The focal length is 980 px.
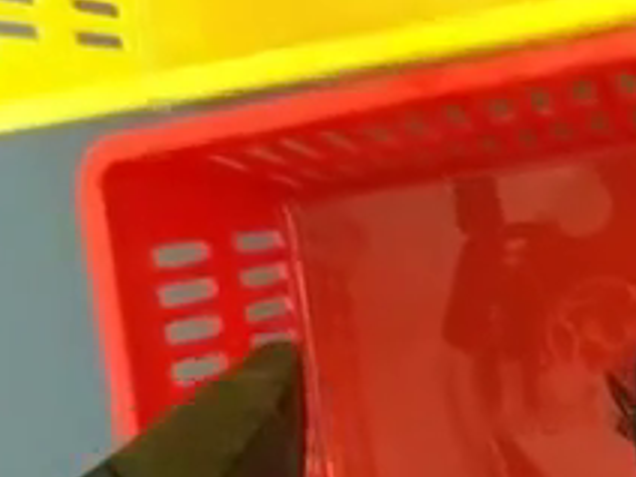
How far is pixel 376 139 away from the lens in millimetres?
168

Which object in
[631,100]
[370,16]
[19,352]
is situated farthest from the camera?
[19,352]

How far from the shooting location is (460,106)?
15.1cm

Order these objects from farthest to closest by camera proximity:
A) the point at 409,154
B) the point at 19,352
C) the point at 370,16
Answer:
the point at 19,352 → the point at 370,16 → the point at 409,154

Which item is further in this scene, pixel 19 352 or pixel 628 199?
pixel 19 352

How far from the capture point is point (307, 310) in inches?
8.38

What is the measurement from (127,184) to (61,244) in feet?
0.265

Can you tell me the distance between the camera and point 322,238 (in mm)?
211

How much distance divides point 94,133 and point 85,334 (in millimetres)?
49

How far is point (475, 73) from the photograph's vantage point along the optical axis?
14.1 centimetres

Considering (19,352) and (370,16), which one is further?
(19,352)

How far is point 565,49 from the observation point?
0.137m

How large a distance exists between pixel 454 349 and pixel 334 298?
2.8 centimetres

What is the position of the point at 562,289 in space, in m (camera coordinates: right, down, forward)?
(0.050, 0.010, 0.194)

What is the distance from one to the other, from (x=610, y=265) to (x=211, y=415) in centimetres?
12.7

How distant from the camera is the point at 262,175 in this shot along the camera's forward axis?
0.185 metres

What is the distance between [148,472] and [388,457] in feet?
0.469

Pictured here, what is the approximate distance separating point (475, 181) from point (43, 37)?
91 millimetres

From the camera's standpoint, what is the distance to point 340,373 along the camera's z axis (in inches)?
8.36

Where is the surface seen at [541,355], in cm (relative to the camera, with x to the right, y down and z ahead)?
(4.6, 2.4, 19.7)

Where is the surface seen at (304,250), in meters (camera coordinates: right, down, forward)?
(-0.002, 0.003, 0.213)

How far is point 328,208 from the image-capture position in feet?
0.690

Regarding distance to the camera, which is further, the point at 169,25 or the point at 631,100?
the point at 169,25
